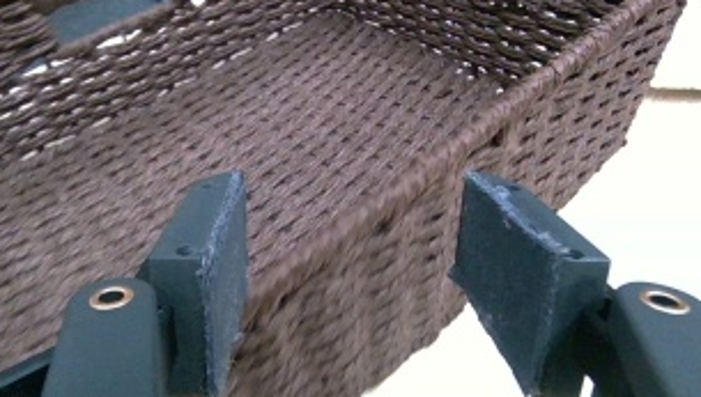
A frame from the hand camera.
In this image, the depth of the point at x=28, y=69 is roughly 295 millimetres.
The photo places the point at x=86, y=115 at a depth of 331 millimetres.
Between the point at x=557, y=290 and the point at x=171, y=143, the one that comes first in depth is the point at x=557, y=290.
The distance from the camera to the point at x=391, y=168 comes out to 305 millimetres.
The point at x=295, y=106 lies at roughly 348 millimetres from the camera.
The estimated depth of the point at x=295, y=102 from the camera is 350 millimetres.
